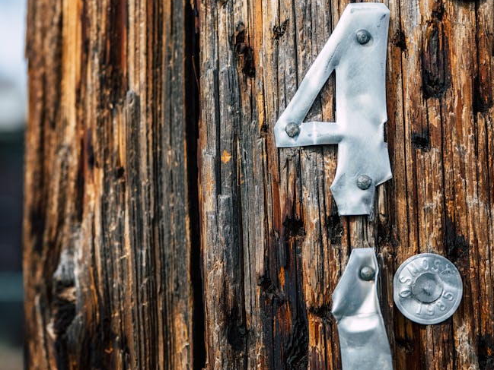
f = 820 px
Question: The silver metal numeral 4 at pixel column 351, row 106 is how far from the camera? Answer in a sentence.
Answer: The scene depth at the silver metal numeral 4 at pixel column 351, row 106 is 30.1 cm.

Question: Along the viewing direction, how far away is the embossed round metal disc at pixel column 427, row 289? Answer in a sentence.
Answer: The camera's distance to the embossed round metal disc at pixel column 427, row 289 comes out to 29.5 cm.

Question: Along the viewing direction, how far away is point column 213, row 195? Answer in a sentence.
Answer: The photo places point column 213, row 195 at a depth of 31.0 cm.

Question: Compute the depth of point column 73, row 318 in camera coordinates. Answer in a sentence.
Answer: Point column 73, row 318 is at a depth of 34.3 cm.

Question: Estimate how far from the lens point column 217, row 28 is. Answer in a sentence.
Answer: From the viewpoint of this photo, point column 217, row 28 is 31.5 cm away.

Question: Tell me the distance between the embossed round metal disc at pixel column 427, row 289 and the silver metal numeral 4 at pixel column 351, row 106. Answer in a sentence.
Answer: distance from the embossed round metal disc at pixel column 427, row 289 to the silver metal numeral 4 at pixel column 351, row 106 is roughly 7.1 cm

